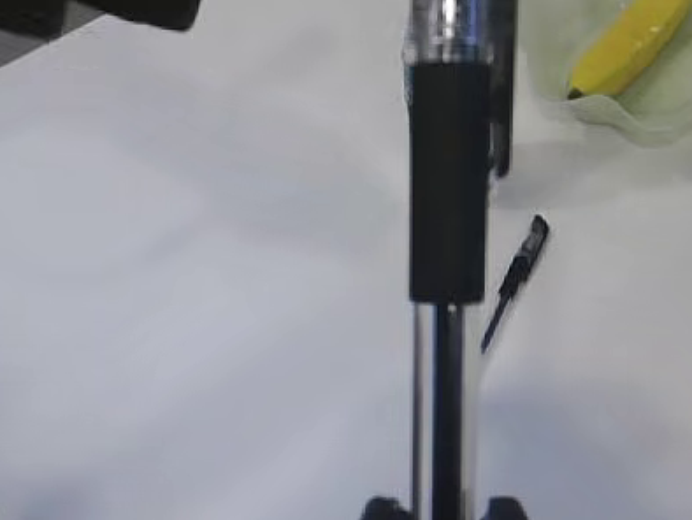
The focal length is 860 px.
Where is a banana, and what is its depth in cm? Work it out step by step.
Pixel: (631, 43)
Endpoints: (624, 12), (665, 45)
Size in the image = sqrt((665 - 624)^2 + (45 - 12)^2) = 53 px
True size: about 3.9 cm
Distance from the camera = focal length * true size / size in the image = 860 * 3.9 / 53 = 63.3 cm
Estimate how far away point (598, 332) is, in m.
0.528
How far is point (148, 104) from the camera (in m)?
0.682
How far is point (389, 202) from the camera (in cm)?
60.1
